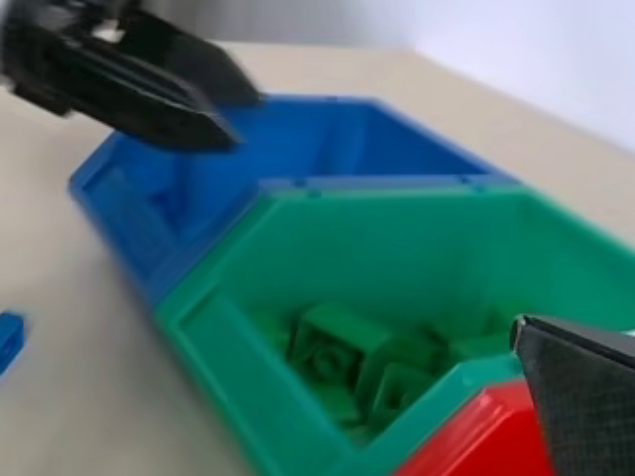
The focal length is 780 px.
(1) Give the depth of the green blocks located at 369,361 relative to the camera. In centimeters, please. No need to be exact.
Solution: 29 centimeters
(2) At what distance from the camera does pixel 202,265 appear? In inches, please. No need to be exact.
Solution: 11 inches
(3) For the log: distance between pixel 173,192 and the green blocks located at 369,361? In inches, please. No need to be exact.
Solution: 6 inches
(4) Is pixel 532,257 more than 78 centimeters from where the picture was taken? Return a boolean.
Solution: False
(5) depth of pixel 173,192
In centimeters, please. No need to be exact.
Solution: 39 centimeters
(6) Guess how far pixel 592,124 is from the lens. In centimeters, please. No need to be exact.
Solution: 81 centimeters
